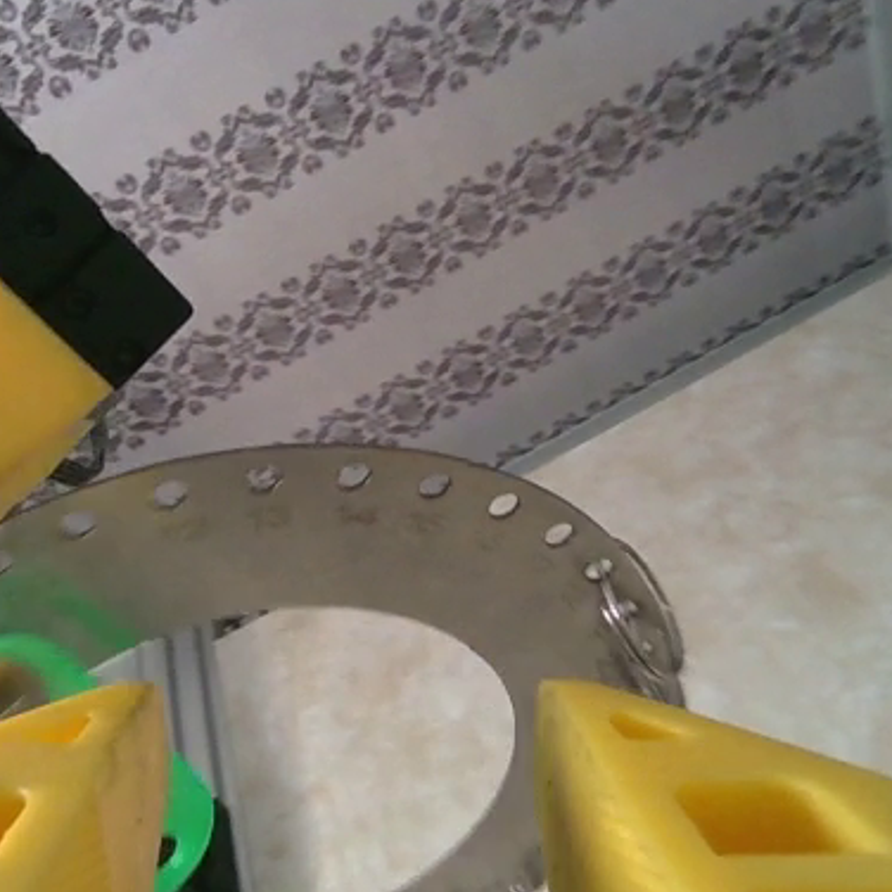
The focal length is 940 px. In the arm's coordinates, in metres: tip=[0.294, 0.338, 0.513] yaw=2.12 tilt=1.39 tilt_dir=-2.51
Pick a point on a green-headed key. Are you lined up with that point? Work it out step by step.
Green-headed key: at (60, 667)
Where the gripper would land if it went straight down: below the picture
Offset right in the picture ≈ -0.029 m
Offset up in the picture ≈ 0.007 m
Picture right, in the arm's axes = (cos(yaw), sin(yaw)) = (cos(2.12), sin(2.12)) = (-0.522, 0.853)
Picture up, in the arm's axes = (-sin(yaw), cos(yaw)) = (-0.853, -0.522)
Move = offset right * picture right + offset up * picture up = -0.029 * (-0.522, 0.853) + 0.007 * (-0.853, -0.522) = (0.009, -0.028) m
Target = tip + move = (0.294, 0.338) + (0.009, -0.028) = (0.303, 0.310) m
Distance to move = sqrt(0.009^2 + (-0.028)^2) = 0.029 m
Lined up (within 0.02 m)? 0.029 >= 0.02, so no
